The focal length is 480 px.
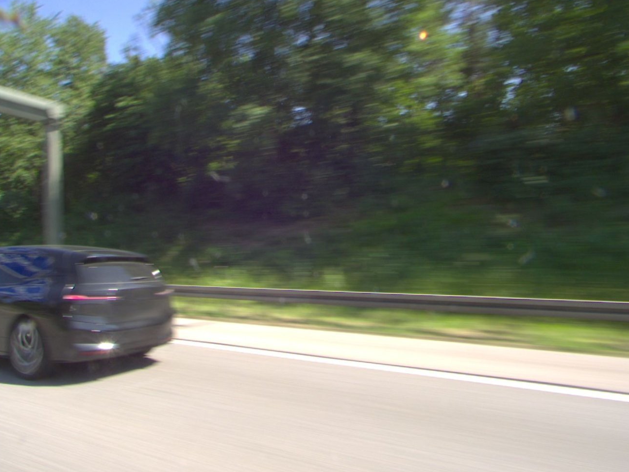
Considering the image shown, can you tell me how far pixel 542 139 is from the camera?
16.5 m

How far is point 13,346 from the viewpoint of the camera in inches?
226

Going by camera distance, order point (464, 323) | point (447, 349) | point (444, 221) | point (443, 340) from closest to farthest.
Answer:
point (447, 349)
point (443, 340)
point (464, 323)
point (444, 221)

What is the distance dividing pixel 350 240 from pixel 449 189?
4.48m

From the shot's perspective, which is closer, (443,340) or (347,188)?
(443,340)

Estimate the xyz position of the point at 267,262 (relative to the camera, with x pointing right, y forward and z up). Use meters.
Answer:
(-1.74, 17.20, -0.93)

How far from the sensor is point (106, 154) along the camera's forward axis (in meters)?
27.2

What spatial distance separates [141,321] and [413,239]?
12.0 metres

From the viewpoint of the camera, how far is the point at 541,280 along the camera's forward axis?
40.7 feet

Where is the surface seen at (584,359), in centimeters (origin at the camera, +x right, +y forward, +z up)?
(410, 769, -183)

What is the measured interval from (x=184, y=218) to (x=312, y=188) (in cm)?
731

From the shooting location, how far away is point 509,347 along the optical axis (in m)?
8.67

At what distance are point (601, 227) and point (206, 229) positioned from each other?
14999 mm

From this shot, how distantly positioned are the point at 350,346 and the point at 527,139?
1158cm

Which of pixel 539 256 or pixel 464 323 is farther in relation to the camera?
pixel 539 256

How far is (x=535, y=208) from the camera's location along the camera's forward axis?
624 inches

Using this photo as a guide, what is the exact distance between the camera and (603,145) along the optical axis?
1624 centimetres

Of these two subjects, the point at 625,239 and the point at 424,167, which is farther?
the point at 424,167

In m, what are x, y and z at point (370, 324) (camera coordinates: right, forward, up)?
(1.19, 10.45, -1.85)

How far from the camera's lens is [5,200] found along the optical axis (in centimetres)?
2963

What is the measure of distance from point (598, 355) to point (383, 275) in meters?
6.72

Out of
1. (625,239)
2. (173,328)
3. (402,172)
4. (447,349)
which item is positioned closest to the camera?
(173,328)

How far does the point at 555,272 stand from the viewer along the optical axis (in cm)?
1295
